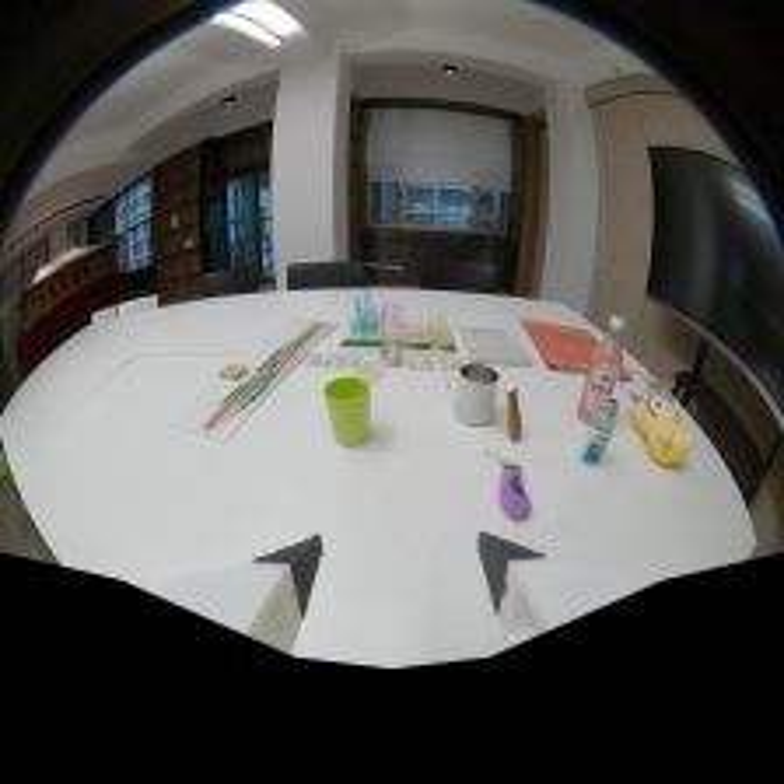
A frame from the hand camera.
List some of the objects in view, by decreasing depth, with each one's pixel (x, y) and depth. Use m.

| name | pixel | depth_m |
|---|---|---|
| black chair | [239, 278] | 1.793 |
| black chair | [481, 278] | 1.740 |
| black chair | [299, 274] | 1.708 |
| red folder | [565, 348] | 0.810 |
| white paper sheet | [498, 348] | 0.794 |
| wooden block | [232, 372] | 0.647 |
| metal mug | [474, 386] | 0.486 |
| pink drink bottle | [607, 362] | 0.449 |
| green plastic cup | [348, 400] | 0.425 |
| small blue bottle | [603, 425] | 0.389 |
| purple eggplant toy | [516, 502] | 0.345 |

